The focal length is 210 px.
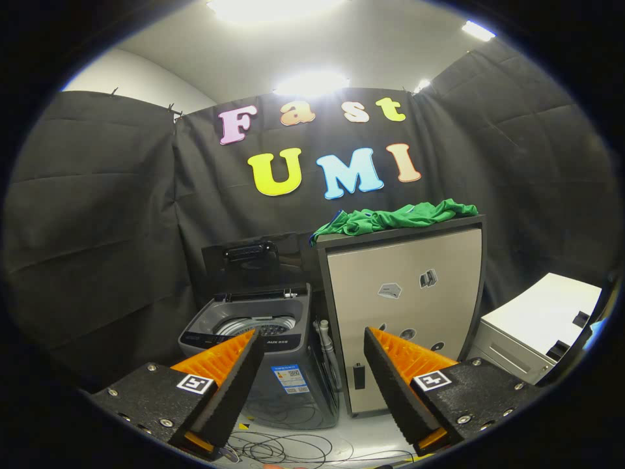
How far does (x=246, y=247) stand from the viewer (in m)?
0.689

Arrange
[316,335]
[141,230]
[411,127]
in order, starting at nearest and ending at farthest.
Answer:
[316,335] < [141,230] < [411,127]

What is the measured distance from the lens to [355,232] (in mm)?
399

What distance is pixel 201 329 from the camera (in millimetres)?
547

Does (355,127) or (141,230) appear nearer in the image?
(141,230)

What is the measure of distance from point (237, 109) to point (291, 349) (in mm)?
1532

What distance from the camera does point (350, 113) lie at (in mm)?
1199

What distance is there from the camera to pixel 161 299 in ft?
2.712

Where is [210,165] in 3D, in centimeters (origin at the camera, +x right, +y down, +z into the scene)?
(-60.7, -47.6, 111.2)

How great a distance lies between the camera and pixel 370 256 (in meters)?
0.395

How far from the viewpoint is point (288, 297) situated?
659 millimetres

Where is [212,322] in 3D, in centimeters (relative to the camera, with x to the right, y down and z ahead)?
(-34.7, 34.2, 62.0)

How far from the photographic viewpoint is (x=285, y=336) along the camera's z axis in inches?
18.46

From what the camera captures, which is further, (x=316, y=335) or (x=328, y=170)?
(x=328, y=170)

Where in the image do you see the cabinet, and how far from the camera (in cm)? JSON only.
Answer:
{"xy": [408, 307], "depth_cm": 40.4}

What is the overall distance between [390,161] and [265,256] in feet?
3.240

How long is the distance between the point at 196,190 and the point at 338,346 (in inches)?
44.31

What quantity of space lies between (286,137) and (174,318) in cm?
135.9
